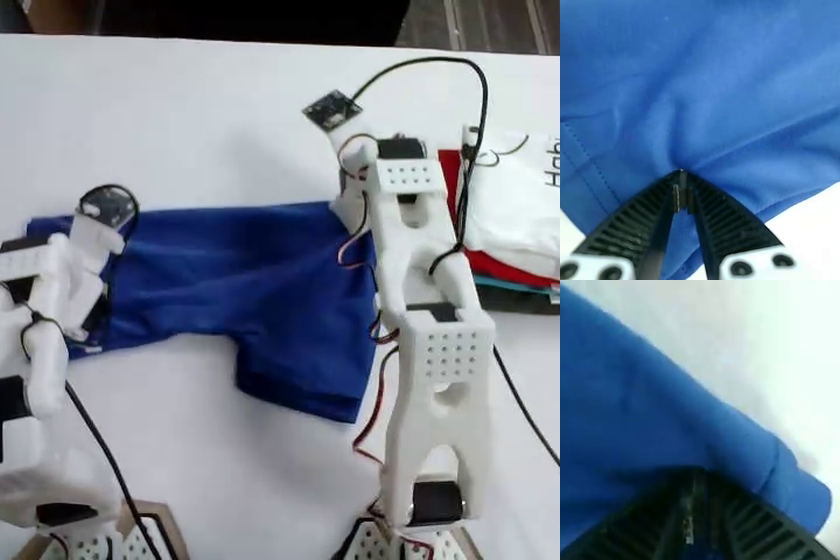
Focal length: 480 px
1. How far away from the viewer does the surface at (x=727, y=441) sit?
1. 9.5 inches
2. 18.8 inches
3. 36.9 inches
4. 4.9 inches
4
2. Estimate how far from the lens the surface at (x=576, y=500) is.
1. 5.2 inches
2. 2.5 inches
1
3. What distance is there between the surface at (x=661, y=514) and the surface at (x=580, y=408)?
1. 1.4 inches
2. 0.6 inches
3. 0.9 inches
1
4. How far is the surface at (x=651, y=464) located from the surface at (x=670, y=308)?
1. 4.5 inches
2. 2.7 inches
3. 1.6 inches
3
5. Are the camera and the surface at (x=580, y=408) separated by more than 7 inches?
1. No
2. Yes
1
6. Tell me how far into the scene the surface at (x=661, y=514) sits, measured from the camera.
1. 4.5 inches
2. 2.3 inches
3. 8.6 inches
1
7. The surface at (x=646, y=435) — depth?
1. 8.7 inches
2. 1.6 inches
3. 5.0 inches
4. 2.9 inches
3
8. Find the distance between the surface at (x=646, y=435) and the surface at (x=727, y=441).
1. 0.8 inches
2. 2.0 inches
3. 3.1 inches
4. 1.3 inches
1
